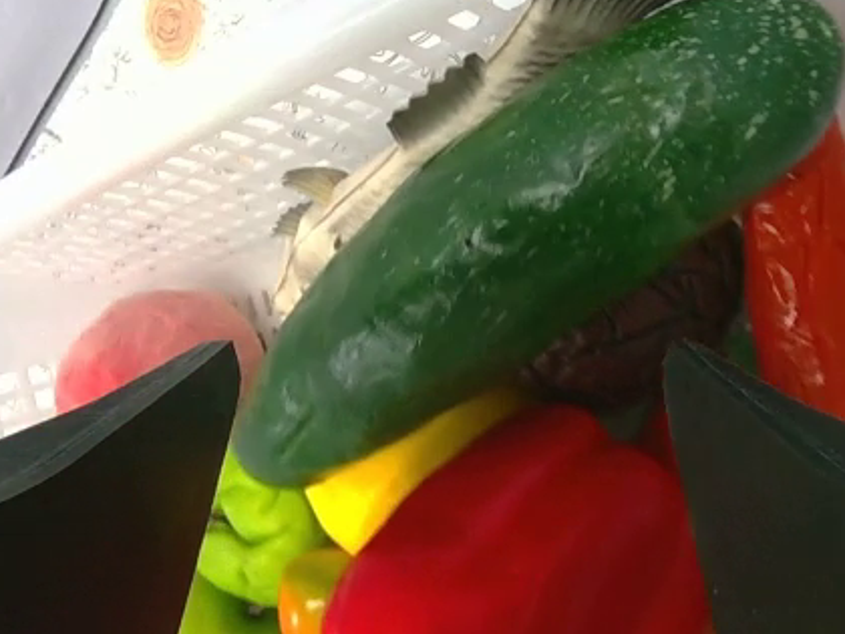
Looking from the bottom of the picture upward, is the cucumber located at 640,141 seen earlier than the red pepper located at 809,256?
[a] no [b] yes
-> [a] no
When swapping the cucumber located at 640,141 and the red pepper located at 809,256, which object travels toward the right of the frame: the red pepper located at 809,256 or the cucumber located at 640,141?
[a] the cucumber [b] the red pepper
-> [a] the cucumber
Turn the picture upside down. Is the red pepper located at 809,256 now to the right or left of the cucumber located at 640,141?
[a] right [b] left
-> [b] left
